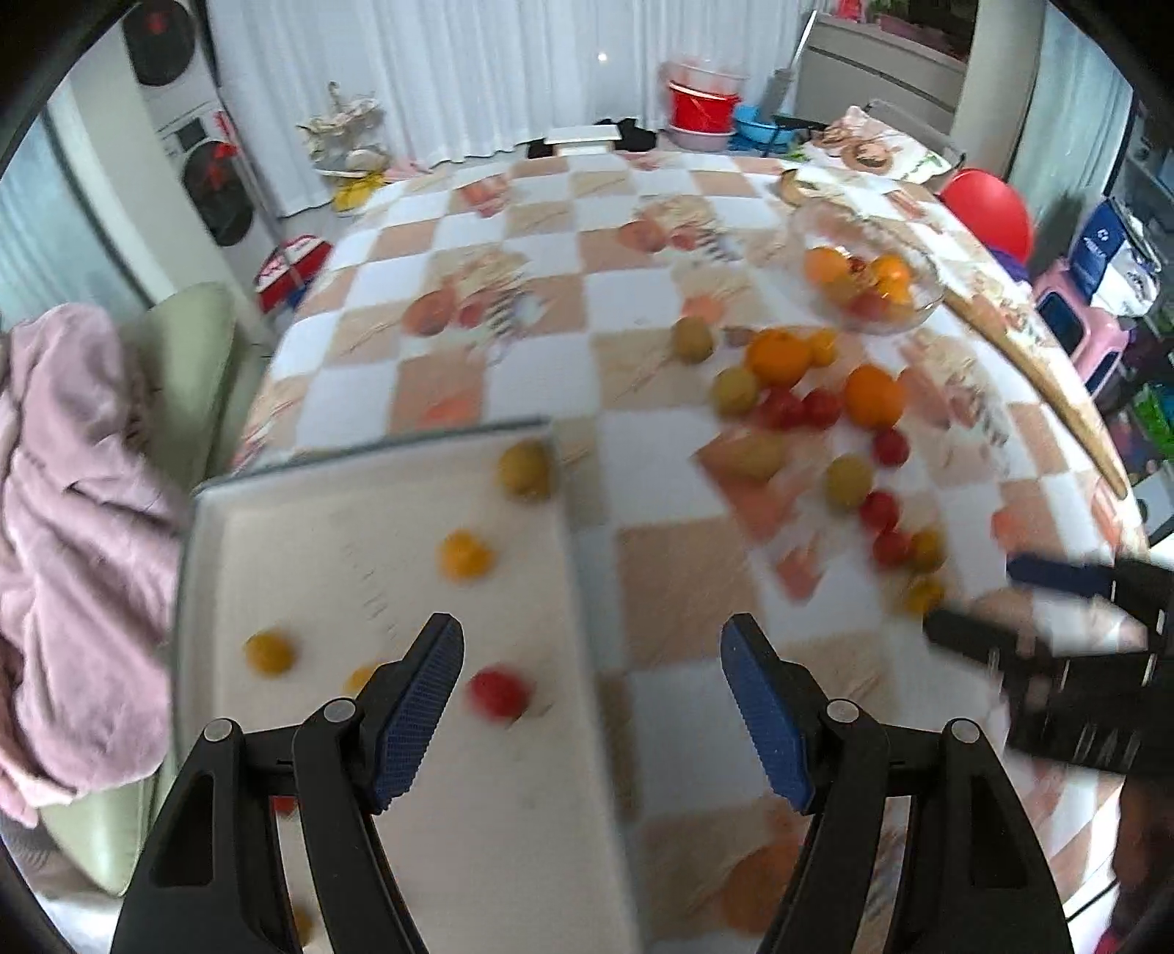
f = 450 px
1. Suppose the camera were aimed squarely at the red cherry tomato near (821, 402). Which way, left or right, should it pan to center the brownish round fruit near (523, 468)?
Left.
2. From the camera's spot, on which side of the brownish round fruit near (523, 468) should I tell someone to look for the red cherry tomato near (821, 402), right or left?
Right.
